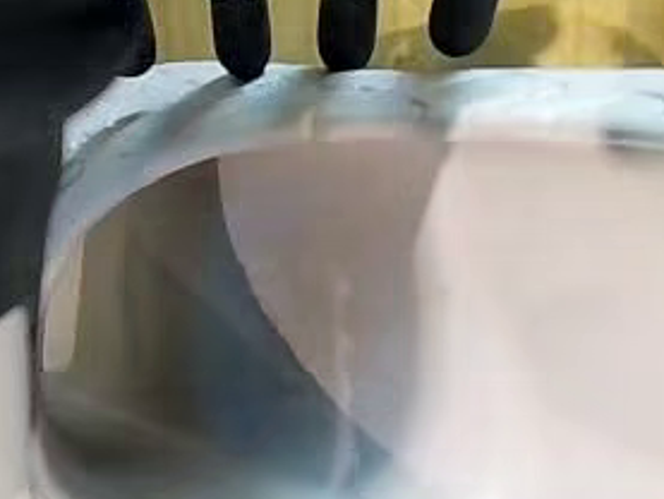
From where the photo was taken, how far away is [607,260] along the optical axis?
153mm

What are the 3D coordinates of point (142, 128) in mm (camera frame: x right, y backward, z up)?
(-34, -133, 22)

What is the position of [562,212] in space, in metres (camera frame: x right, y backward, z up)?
(0.042, -0.148, 0.007)

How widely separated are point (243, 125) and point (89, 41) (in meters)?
0.08

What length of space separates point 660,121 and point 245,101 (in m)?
0.07

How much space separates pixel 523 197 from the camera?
0.15 metres

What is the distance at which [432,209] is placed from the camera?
15.3 centimetres

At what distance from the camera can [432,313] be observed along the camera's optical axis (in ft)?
0.54

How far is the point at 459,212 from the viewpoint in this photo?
0.497 ft

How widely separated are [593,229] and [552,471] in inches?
2.16

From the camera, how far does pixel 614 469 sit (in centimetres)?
16.8

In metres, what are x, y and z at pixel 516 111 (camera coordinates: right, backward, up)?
(0.031, -0.134, 0.024)

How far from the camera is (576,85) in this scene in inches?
5.53

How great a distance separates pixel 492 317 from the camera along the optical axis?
0.526 ft

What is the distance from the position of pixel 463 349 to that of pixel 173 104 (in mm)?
79

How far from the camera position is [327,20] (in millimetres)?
147

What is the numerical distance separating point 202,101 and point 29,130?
0.283ft

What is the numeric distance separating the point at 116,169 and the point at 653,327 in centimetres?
10.7
